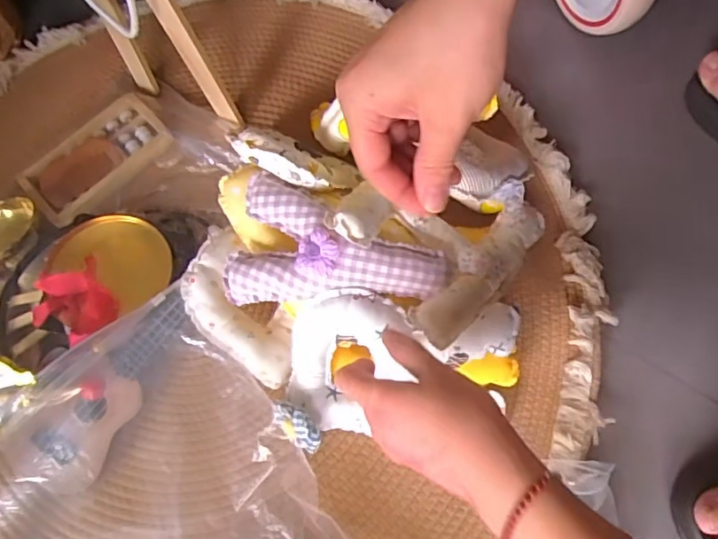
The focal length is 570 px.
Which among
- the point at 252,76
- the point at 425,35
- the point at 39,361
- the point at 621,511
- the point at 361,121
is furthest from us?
the point at 252,76

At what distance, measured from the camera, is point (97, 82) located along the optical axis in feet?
2.213

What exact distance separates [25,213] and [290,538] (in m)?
0.418

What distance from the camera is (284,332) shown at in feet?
1.729

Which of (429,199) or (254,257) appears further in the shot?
(254,257)

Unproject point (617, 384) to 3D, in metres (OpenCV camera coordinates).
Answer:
(0.234, 0.104, 0.519)

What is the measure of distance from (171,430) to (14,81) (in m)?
0.466

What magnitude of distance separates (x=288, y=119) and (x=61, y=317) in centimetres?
31.3

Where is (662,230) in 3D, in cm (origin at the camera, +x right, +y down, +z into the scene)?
(30.6, -3.9, 57.7)

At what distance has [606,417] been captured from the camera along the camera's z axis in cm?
50.4

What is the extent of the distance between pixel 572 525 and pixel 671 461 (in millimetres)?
255

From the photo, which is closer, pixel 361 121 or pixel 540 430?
pixel 361 121

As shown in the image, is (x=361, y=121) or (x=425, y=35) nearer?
(x=425, y=35)

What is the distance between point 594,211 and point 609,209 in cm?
2.1

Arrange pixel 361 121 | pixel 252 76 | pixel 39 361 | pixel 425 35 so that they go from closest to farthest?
pixel 425 35
pixel 361 121
pixel 39 361
pixel 252 76

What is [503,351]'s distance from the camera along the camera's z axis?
48.9 centimetres

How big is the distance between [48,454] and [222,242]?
0.232m

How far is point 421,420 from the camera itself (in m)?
0.358

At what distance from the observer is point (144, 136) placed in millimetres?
632

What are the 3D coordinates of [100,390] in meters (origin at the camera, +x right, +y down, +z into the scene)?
(-0.222, 0.104, 0.492)

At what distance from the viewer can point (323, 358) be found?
0.498 m

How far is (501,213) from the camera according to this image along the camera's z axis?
0.549 metres

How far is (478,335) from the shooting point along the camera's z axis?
48.2cm
